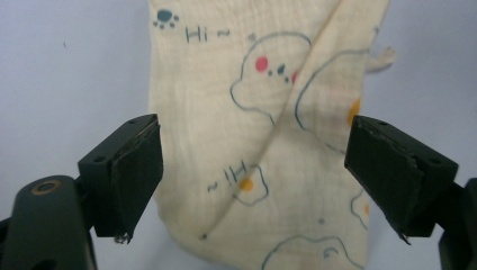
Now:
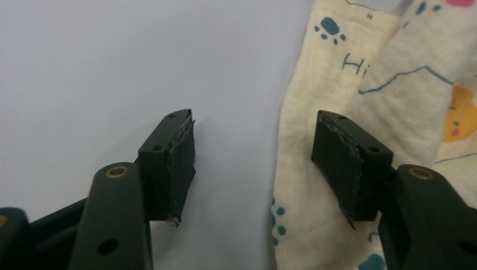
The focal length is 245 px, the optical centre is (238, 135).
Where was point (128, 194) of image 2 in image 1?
on the gripper
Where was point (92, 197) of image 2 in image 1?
on the gripper
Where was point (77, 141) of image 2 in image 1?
hidden
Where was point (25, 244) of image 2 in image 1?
on the gripper
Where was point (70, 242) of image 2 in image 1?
on the gripper
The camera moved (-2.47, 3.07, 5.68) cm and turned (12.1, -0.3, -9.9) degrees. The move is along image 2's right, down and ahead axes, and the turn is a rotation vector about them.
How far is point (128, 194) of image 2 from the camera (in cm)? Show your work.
Match in image 1: it moves with the camera, so can't triangulate
Depth ≈ 6.1 cm
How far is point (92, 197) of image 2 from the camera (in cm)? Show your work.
Match in image 1: it moves with the camera, so can't triangulate
Depth ≈ 6.0 cm
